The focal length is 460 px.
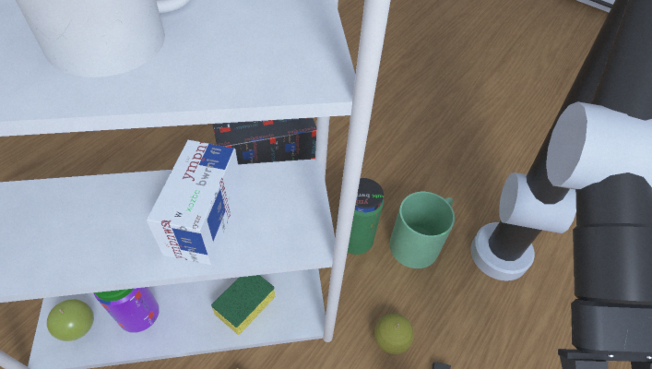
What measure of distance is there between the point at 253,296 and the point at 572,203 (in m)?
0.50

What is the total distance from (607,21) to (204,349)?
692 mm

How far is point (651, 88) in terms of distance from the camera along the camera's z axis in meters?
0.41

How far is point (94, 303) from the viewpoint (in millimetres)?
737

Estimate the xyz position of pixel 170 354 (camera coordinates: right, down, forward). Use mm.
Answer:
(-236, 257, 693)

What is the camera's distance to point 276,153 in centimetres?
73.5

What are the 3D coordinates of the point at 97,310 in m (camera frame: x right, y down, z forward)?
(-0.362, 0.199, 0.730)

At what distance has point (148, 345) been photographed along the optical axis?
700 mm

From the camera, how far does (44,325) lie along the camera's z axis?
28.03 inches

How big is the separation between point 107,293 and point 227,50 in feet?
1.34

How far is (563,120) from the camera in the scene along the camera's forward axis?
1.473 ft

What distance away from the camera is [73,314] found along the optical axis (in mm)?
670

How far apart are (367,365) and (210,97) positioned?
53.1 cm

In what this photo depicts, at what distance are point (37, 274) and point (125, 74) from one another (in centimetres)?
29.2

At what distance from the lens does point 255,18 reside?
1.294 ft

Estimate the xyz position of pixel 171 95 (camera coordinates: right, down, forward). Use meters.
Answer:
(-0.110, -0.063, 0.332)

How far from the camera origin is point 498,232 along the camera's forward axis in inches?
30.44

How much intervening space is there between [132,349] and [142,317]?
58 millimetres
